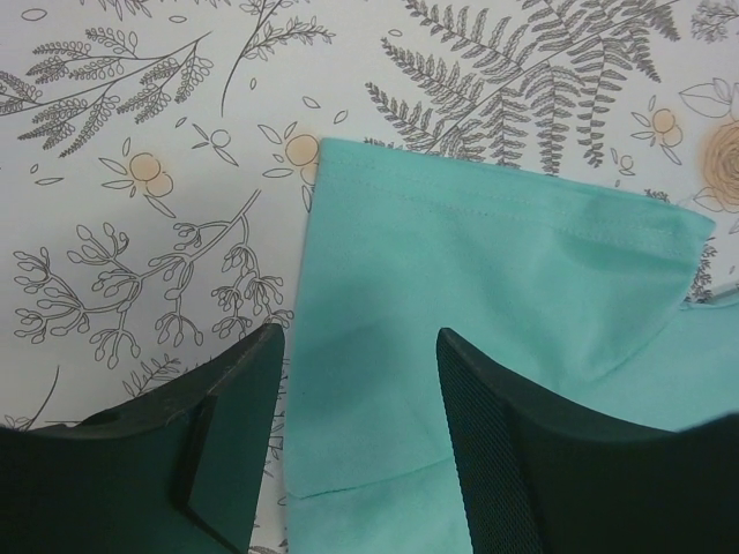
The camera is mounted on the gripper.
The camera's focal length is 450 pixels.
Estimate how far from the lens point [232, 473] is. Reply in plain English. The depth of point [232, 473] is 9.7cm.
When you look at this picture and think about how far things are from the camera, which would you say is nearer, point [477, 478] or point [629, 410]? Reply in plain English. Of the two, point [477, 478] and point [629, 410], the one nearest the camera is point [477, 478].
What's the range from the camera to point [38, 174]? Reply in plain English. The distance between the lens and point [38, 174] is 15.9cm.
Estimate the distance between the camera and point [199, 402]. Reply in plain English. The z-distance from the camera to point [199, 402] is 8.4cm.
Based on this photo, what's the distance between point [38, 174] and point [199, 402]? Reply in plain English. The segment joining point [38, 174] and point [199, 402] has a length of 12.8cm.
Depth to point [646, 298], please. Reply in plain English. The camera's distance to point [646, 298] comes out to 19.4cm.
